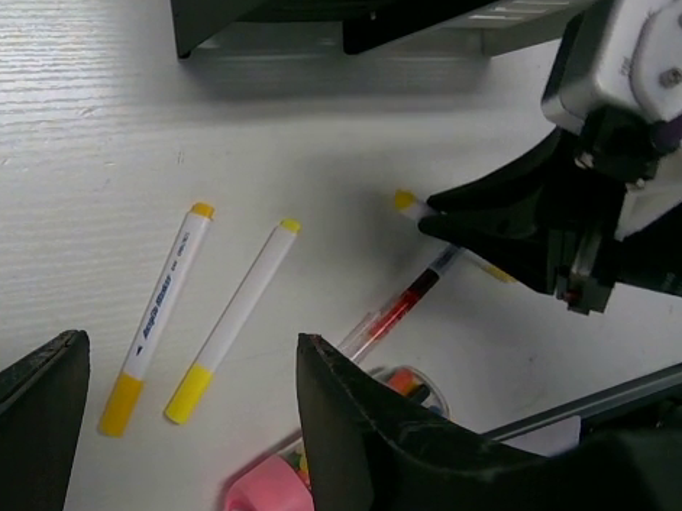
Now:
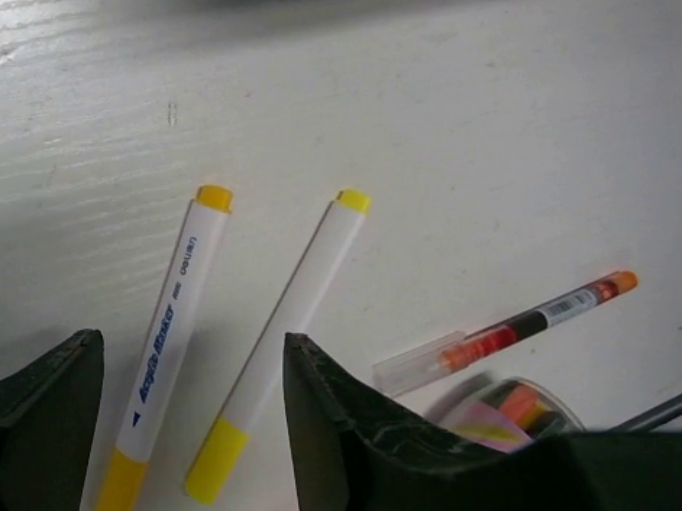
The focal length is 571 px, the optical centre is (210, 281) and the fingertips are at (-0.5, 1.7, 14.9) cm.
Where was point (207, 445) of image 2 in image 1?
[184, 382]
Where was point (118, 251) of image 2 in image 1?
[139, 237]
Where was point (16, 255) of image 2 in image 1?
[77, 231]
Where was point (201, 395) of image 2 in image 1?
[183, 342]
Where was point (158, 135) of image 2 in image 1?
[171, 169]
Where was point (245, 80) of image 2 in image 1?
[227, 144]
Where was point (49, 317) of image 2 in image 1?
[91, 274]
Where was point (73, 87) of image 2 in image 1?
[124, 135]
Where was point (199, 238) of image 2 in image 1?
[191, 234]
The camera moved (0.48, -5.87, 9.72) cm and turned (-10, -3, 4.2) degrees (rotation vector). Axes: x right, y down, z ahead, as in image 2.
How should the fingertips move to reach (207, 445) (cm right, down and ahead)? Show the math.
Match in image 1: (184, 382)
Lens distortion: small
Corrected for the turn = (184, 382) rotated by (10, 3, -4.2) degrees = (218, 282)
Shift in y = 282 - 445 = -163 px
Pixels from centre = 282 - 281 = 1 px
Depth = (focal length * move down - pixels from centre * move ahead) / shift = (571 * (-5.87) - 1 * 9.72) / (-163) = (-3351.77 - 9.72) / (-163) = -3361.49 / (-163) = 20.6 cm
Right of the camera = (x - centre x) * depth / focal length = (207 - 210) * 20.6 / 571 = -0.1 cm
Down from the camera = (y - centre y) * depth / focal length = (445 - 281) * 20.6 / 571 = 5.9 cm
Offset = (right, down, depth) - fingertips = (-0.1, 5.9, 20.6) - (-0.5, 1.7, 14.9) = (0.4, 4.2, 5.7) cm
Would closing now pinch that exact spot? no
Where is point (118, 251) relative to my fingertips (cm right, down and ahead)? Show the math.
Match in image 1: (139, 237)
Lens distortion: small
Corrected for the turn = (139, 237) rotated by (10, 3, -4.2) degrees = (161, 139)
Shift in y = 139 - 251 = -112 px
Pixels from centre = 139 - 281 = -142 px
Depth = (focal length * move down - pixels from centre * move ahead) / shift = (571 * (-5.87) - (-142) * 9.72) / (-112) = (-3351.77 - (-1380.24)) / (-112) = -1971.53 / (-112) = 17.6 cm
Right of the camera = (x - centre x) * depth / focal length = (118 - 210) * 17.6 / 571 = -2.8 cm
Down from the camera = (y - centre y) * depth / focal length = (251 - 281) * 17.6 / 571 = -0.9 cm
Offset = (right, down, depth) - fingertips = (-2.8, -0.9, 17.6) - (-0.5, 1.7, 14.9) = (-2.3, -2.6, 2.7) cm
Would closing now pinch that exact spot? no
